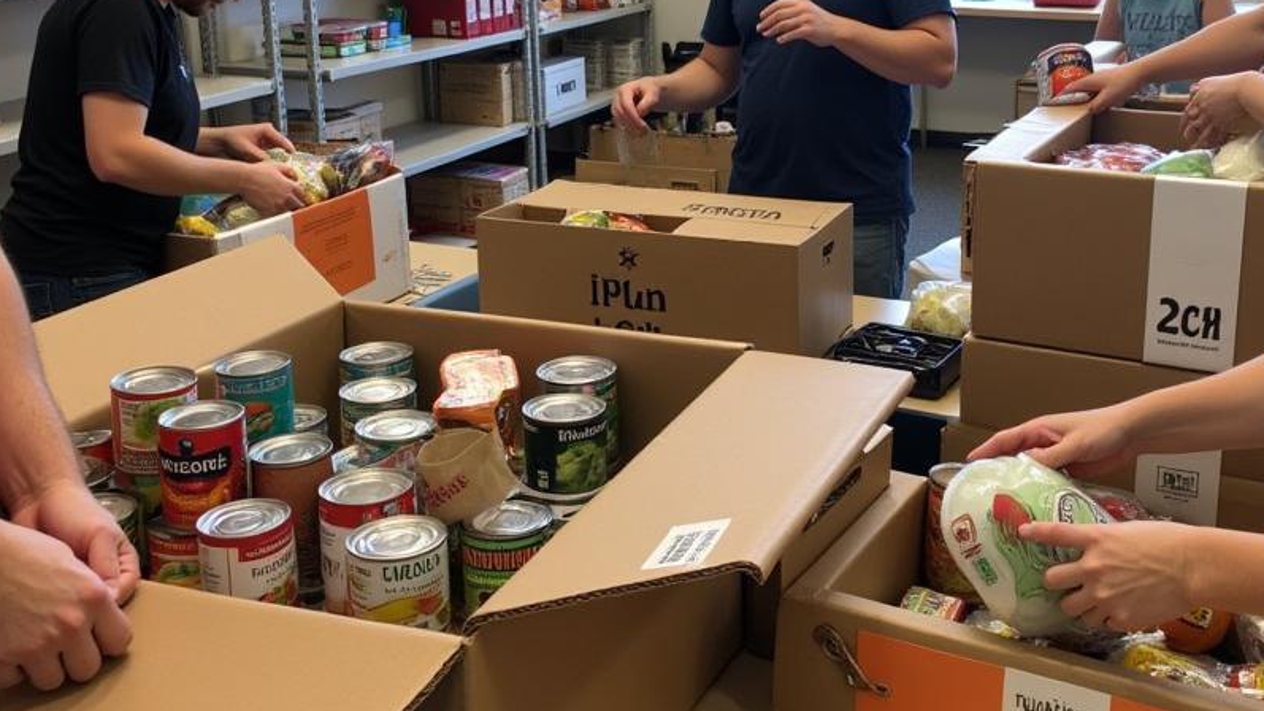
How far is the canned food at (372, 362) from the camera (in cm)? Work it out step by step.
Opposite edges: (339, 364), (414, 357)
True size ≈ 8.1 cm
Size in pixels = √((414 − 339)² + (364 − 357)²) = 75 px
Focal length ≈ 1350 px
Distance from the camera = focal length × true size / size in pixels = 1350 × 8.1 / 75 = 145.8 cm
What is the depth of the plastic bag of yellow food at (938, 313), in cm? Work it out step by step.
Opposite edges: (906, 311), (970, 311)
True size ≈ 9.9 cm
Size in pixels = 970 − 906 = 64 px
Distance from the camera = focal length × true size / size in pixels = 1350 × 9.9 / 64 = 208.8 cm
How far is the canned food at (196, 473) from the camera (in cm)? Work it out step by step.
Opposite edges: (194, 403), (194, 528)
True size ≈ 10.6 cm
Size in pixels = 528 − 403 = 125 px
Distance from the camera = focal length × true size / size in pixels = 1350 × 10.6 / 125 = 114.5 cm
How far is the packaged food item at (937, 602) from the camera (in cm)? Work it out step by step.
Opposite edges: (903, 596), (967, 614)
True size ≈ 6.1 cm
Size in pixels = √((967 − 903)² + (614 − 596)²) = 66 px
Distance from the camera = focal length × true size / size in pixels = 1350 × 6.1 / 66 = 124.8 cm
